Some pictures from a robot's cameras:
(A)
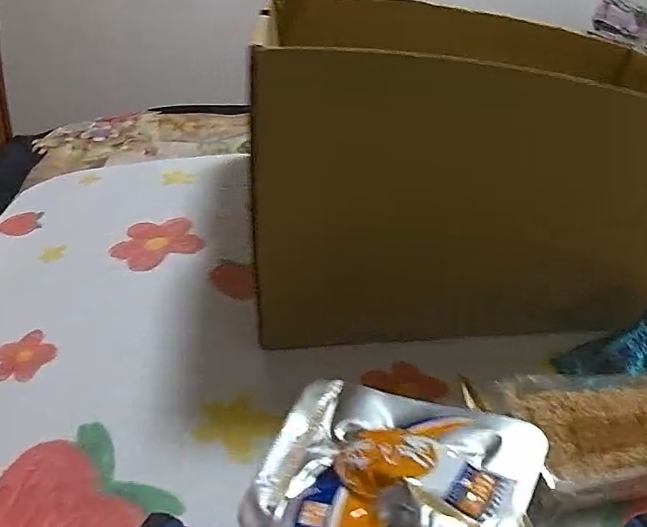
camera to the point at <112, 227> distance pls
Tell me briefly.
0.309 m or so.

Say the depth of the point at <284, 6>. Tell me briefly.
Maybe 0.345 m.

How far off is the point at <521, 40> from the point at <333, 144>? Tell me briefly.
roughly 0.287 m

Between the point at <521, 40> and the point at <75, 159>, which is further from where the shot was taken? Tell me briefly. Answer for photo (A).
That would be the point at <75, 159>.

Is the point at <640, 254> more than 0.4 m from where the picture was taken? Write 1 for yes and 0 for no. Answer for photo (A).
0

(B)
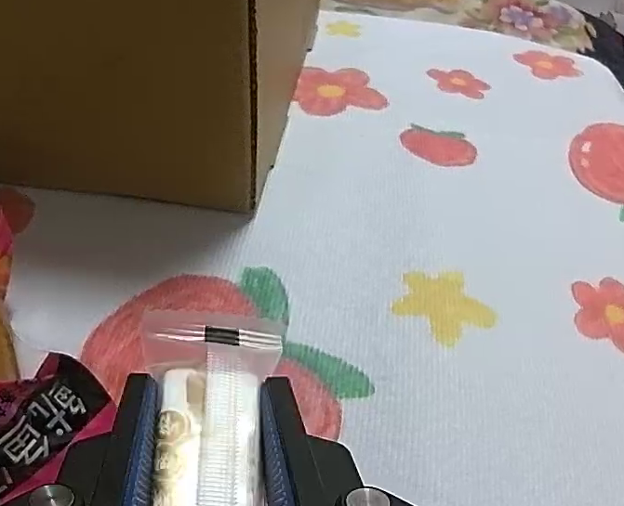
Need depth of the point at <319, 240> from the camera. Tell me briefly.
Estimated at 0.198 m.

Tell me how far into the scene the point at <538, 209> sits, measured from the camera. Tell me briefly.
Its depth is about 0.221 m.

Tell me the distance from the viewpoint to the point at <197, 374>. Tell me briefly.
Somewhere near 0.116 m.

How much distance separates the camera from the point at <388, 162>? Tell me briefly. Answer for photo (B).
0.238 m or so.

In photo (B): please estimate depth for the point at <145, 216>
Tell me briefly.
The depth is 0.201 m.

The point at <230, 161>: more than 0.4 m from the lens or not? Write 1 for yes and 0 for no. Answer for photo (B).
0

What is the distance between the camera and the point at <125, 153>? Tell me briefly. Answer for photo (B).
Estimated at 0.191 m.

